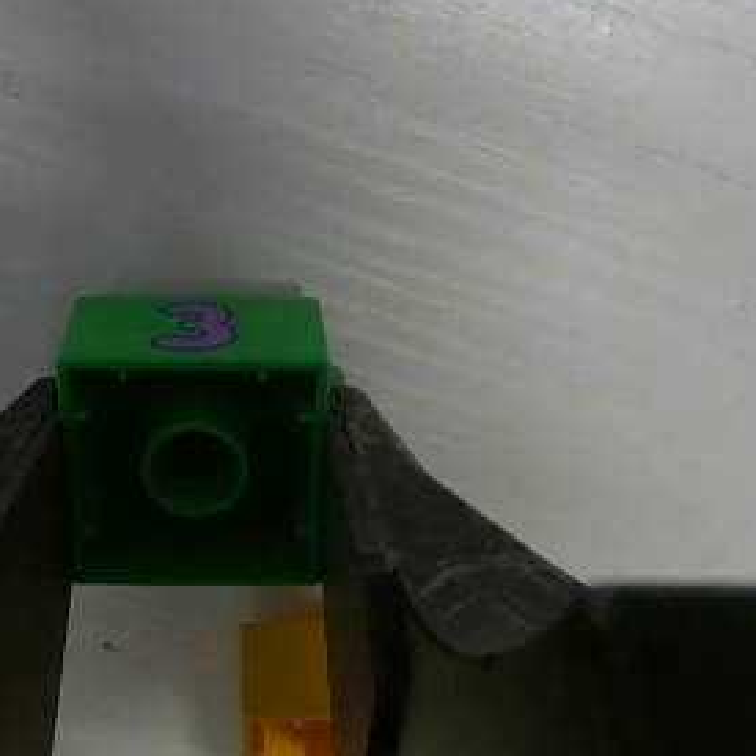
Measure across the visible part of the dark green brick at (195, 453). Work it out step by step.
Real span ~ 3.6 cm
Edge pixels: (195, 298), (195, 581)
Span in pixels = 581 - 298 = 283 px
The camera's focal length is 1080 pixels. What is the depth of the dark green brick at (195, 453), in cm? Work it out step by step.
Depth = focal length * real span / span in pixels = 1080 * 3.6 / 283 = 13.7 cm
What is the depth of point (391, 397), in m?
0.152
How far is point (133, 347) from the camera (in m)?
0.128
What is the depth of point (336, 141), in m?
0.138
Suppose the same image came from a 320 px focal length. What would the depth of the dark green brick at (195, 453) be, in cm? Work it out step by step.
Depth = focal length * real span / span in pixels = 320 * 3.6 / 283 = 4.1 cm
